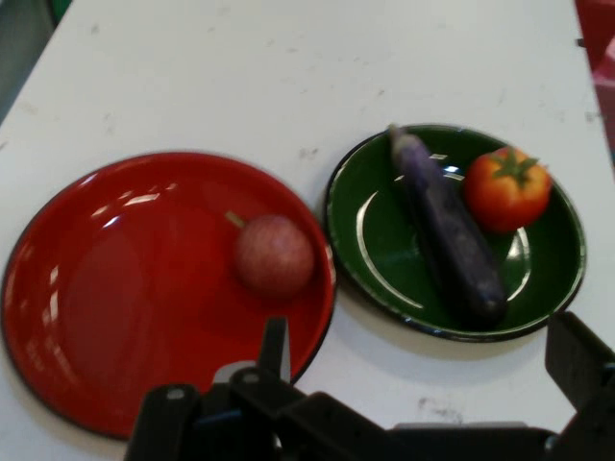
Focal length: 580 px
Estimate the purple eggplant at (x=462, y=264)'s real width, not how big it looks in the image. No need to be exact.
Around 47 millimeters, I'd say.

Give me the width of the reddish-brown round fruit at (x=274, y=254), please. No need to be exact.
Somewhere near 61 millimeters.

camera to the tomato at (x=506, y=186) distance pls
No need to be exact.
Close to 490 millimeters.

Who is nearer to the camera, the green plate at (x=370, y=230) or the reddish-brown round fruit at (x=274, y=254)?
The reddish-brown round fruit is the nearer one.

